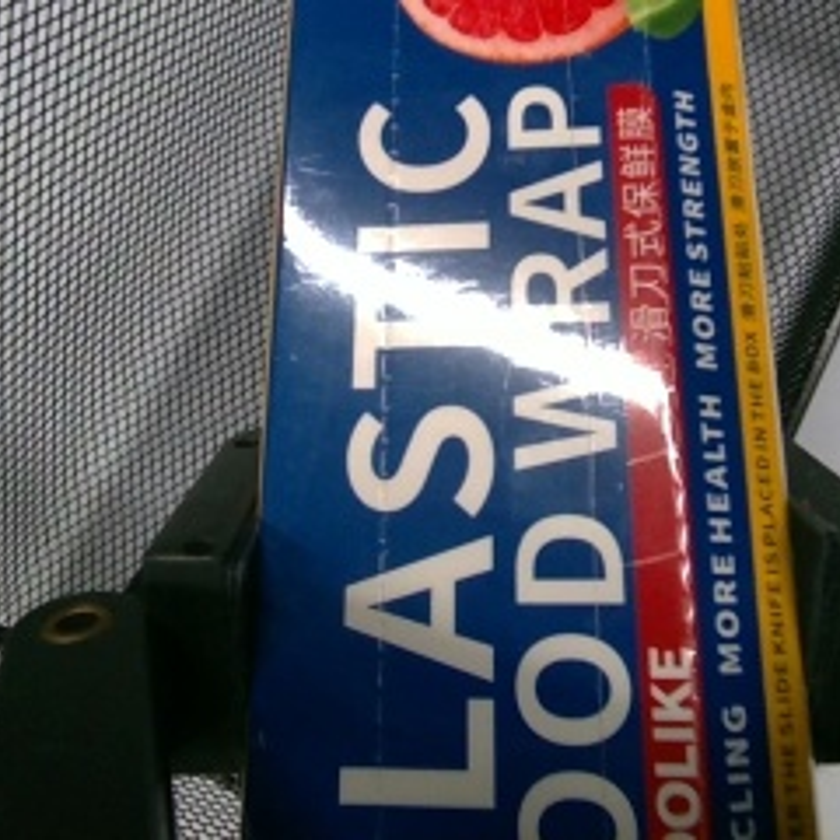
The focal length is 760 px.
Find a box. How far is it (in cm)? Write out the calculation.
Position in the image: (526, 680)
Edge pixels: (267, 420), (775, 420)
Size in the image = 775 - 267 = 508 px
Physical size ~ 5.4 cm
Depth = focal length * physical size / size in the image = 760 * 5.4 / 508 = 8.1 cm
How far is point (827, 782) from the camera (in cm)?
20.2
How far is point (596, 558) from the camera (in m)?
0.077
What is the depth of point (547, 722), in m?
0.074
